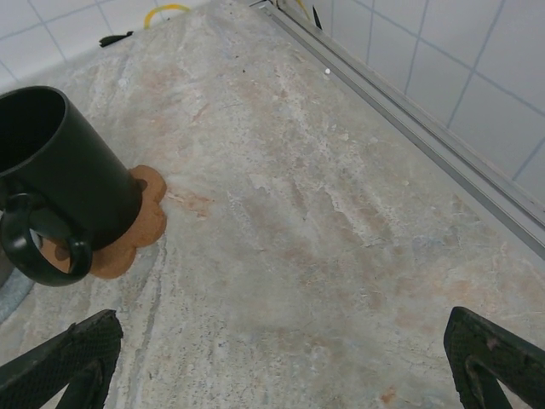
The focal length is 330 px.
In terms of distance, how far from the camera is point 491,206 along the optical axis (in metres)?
0.25

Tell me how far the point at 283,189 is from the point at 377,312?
0.12m

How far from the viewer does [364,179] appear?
26.9 cm

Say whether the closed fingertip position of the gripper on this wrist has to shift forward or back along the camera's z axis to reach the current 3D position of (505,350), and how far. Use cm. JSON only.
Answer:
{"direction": "back", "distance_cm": 2.5}

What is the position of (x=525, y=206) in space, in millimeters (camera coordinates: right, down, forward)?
(189, 1, 249)

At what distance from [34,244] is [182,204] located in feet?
0.37

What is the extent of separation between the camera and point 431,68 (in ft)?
1.03

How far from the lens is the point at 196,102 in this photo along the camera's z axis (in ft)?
1.15

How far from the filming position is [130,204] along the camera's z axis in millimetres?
263

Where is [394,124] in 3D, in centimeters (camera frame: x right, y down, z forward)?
(11.2, -7.5, 31.2)

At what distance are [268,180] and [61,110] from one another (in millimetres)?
157

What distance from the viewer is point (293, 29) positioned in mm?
418

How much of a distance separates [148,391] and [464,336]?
195mm

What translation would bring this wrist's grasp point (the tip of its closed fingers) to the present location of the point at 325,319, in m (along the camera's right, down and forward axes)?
(0.030, 0.039, 0.121)

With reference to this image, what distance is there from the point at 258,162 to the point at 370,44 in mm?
212

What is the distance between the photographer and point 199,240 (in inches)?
10.24

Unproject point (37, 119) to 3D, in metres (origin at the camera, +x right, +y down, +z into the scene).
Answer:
(-0.168, -0.060, 0.233)

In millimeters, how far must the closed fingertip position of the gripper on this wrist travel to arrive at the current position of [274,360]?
128

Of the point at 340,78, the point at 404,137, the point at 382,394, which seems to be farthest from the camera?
the point at 340,78

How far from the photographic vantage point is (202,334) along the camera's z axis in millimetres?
221

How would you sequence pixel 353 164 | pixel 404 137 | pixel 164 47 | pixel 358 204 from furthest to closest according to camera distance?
1. pixel 164 47
2. pixel 404 137
3. pixel 353 164
4. pixel 358 204

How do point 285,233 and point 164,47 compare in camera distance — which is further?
point 164,47

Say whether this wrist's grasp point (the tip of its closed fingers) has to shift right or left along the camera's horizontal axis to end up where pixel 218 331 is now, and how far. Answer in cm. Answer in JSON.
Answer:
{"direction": "left", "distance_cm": 4.0}

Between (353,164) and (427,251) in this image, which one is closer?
(427,251)

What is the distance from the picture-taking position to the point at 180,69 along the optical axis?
38.7 centimetres

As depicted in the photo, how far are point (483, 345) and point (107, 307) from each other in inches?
9.46

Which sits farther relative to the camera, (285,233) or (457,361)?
(285,233)
